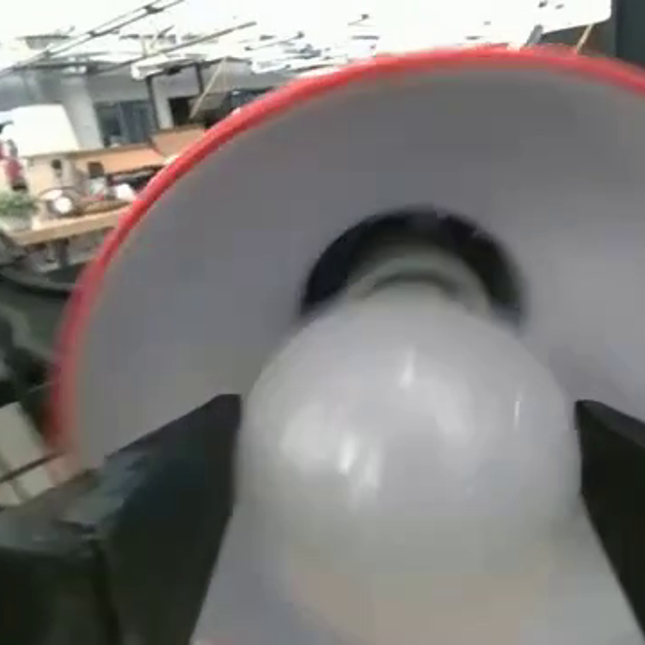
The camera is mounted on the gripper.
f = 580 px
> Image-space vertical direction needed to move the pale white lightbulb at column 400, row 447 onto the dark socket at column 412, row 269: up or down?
up
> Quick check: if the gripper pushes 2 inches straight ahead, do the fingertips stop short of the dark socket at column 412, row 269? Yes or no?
no
